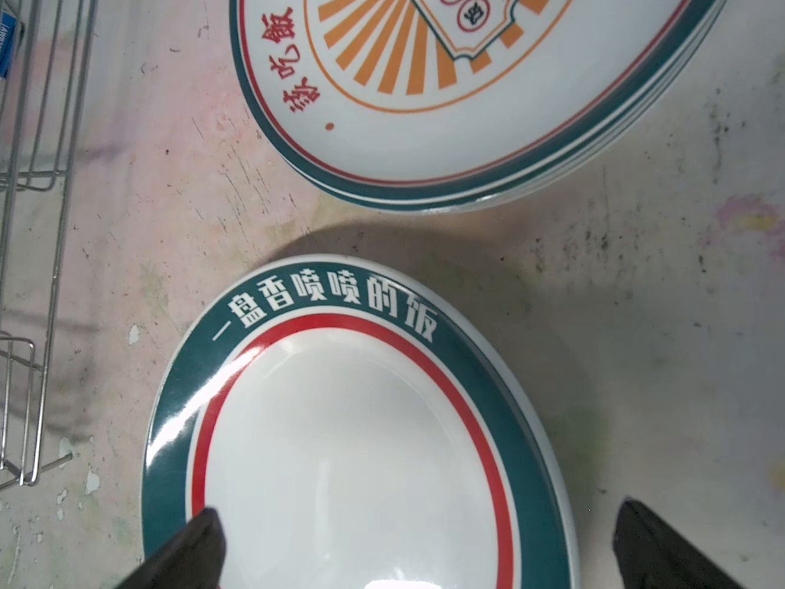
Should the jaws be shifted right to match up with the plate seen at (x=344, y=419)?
no
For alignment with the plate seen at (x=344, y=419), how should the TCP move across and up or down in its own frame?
left 29 mm; down 36 mm
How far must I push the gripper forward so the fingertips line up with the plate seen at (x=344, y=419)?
~73 mm
